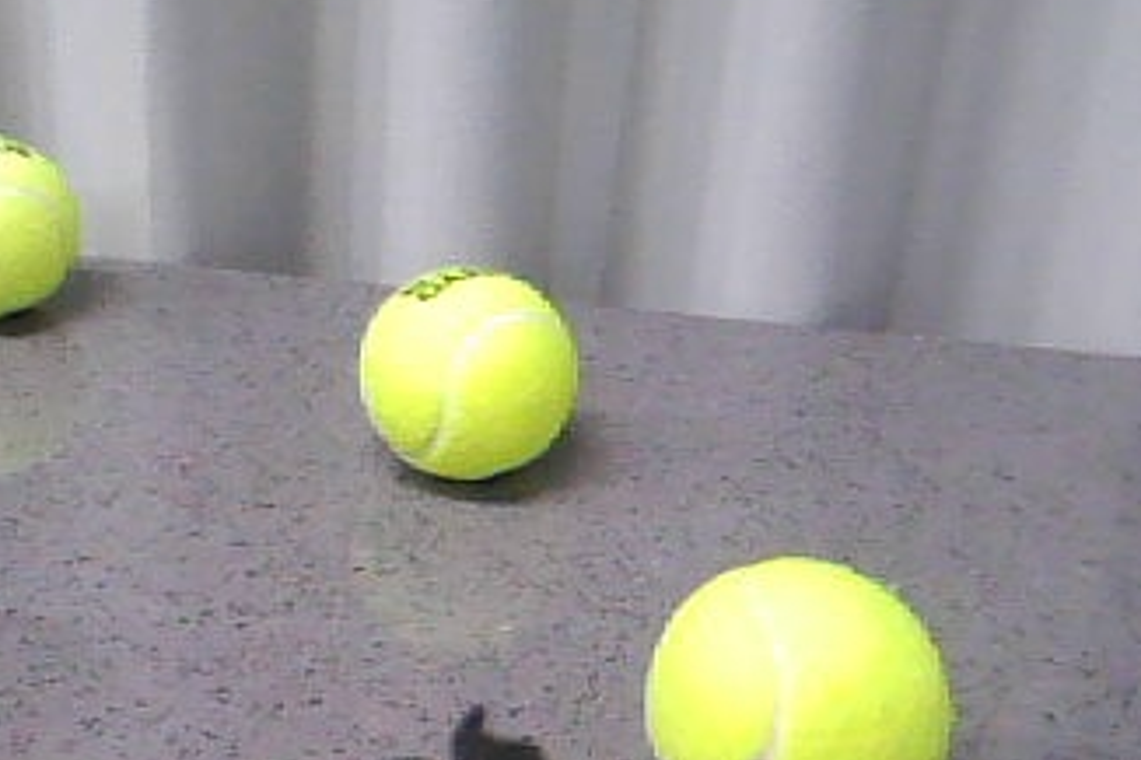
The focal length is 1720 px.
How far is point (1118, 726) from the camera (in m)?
0.446
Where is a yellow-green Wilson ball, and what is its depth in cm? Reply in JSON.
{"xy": [799, 691], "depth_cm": 36.5}
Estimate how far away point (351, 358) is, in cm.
62.7
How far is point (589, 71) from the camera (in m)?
0.671
